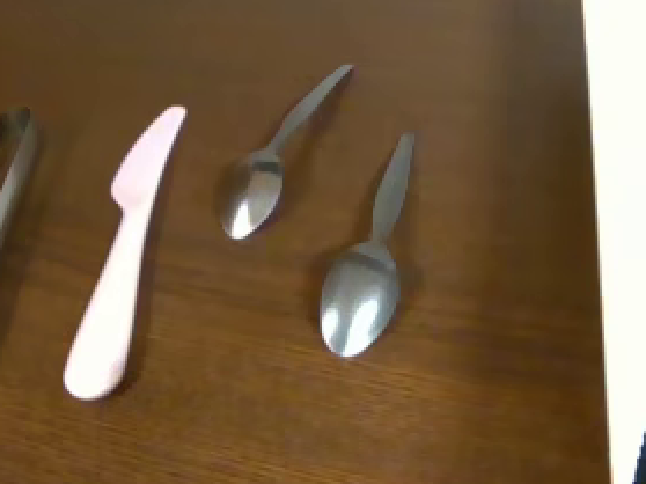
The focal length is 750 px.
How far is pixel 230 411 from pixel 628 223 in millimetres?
146

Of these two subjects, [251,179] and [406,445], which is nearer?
[406,445]

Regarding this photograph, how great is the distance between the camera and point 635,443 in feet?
0.632

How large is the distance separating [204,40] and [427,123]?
0.149 meters

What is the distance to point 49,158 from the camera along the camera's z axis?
36.1 cm

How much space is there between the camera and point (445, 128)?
1.195 feet

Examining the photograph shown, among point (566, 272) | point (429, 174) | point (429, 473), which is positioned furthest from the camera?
point (429, 174)

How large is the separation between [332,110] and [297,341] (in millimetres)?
143

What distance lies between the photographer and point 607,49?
0.319m

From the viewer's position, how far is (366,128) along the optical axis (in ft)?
1.203

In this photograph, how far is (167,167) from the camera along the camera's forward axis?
0.351m

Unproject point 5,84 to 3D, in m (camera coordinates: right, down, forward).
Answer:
(-0.178, -0.088, 0.408)

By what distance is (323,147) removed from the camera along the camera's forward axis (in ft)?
1.174

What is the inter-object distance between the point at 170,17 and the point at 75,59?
0.214ft

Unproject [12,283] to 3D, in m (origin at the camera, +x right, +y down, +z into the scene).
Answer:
(-0.128, 0.017, 0.305)

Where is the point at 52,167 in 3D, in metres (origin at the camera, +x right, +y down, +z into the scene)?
(-0.131, -0.036, 0.355)

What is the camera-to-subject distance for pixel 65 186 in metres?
0.345

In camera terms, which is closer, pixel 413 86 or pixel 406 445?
pixel 406 445

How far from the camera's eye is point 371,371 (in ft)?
0.885

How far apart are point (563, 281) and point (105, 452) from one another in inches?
7.06

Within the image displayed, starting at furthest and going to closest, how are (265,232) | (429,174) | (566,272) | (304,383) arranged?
(429,174), (265,232), (566,272), (304,383)

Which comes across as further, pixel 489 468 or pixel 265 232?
pixel 265 232

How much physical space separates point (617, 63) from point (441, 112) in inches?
3.43
